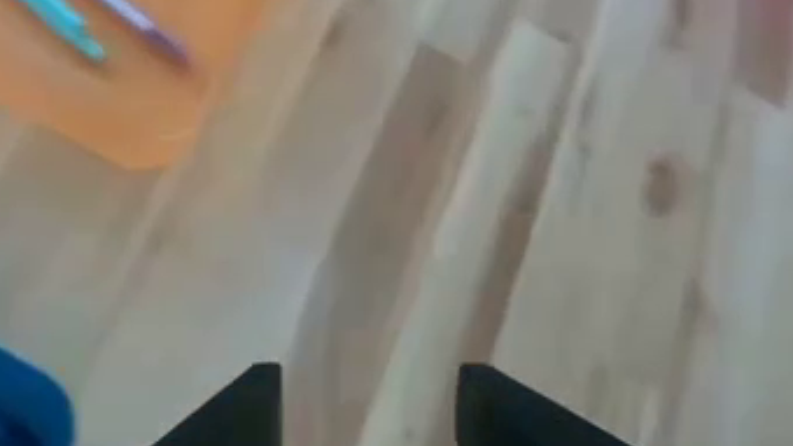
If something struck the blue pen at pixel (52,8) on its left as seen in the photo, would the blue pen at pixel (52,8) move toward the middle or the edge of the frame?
the middle

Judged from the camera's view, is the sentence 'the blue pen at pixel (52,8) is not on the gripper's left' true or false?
false

